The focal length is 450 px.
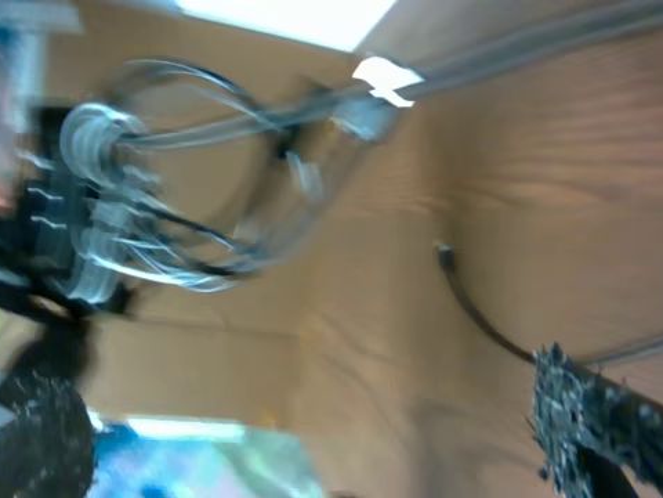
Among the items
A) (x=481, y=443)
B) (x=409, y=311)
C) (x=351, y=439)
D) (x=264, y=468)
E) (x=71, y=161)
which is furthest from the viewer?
(x=264, y=468)

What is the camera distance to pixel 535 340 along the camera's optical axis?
0.33 meters

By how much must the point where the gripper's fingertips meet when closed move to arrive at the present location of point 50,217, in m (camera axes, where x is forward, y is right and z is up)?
(0.157, -0.158, 0.053)

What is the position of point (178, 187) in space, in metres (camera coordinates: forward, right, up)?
(0.847, -0.296, 0.119)

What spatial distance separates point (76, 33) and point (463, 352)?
2.770 ft

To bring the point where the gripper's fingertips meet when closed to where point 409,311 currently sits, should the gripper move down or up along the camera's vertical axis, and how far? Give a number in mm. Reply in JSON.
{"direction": "down", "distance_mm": 37}

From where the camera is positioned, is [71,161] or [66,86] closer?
[71,161]

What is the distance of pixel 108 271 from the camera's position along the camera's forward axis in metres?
0.27

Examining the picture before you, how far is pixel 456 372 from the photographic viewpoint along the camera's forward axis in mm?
421

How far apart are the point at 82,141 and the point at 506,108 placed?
34.1cm

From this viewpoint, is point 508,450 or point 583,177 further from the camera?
point 508,450

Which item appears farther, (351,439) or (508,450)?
(351,439)

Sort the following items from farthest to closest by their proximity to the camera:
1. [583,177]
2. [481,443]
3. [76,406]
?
[481,443], [583,177], [76,406]

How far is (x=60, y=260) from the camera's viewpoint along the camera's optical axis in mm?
260

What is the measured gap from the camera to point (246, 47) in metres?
0.87

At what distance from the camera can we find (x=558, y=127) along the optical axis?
0.34m

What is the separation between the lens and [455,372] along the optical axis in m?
0.42

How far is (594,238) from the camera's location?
29.7cm

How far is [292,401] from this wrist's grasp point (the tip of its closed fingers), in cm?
90.9

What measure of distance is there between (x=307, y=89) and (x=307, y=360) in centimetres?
54.8

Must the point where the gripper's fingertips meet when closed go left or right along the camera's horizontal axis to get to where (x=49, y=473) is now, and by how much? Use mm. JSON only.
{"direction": "left", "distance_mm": 45}

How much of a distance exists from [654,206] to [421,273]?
0.863 ft

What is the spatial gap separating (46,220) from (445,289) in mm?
354

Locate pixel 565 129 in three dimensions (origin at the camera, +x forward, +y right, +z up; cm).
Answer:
(33.5, 16.8, 8.6)

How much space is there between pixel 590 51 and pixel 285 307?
2.335 ft

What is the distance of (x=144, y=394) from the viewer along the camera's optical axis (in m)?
0.87

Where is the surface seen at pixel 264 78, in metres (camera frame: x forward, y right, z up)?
(0.880, -0.134, 0.339)
